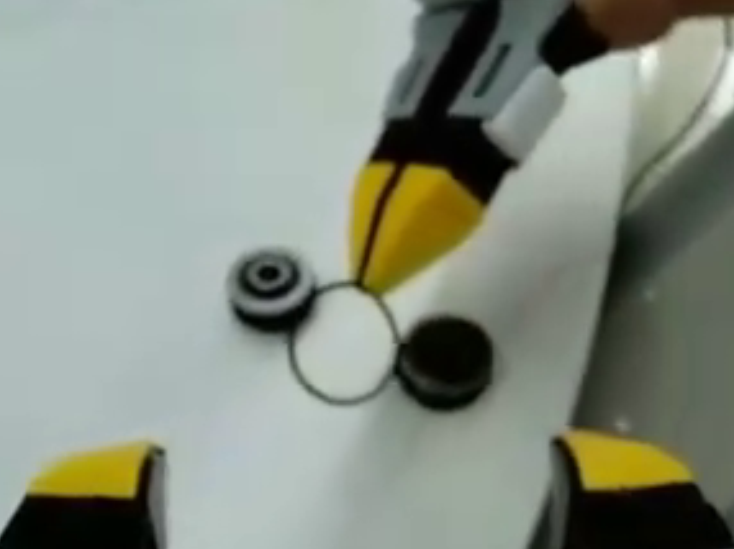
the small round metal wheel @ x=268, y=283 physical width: 4.1 cm
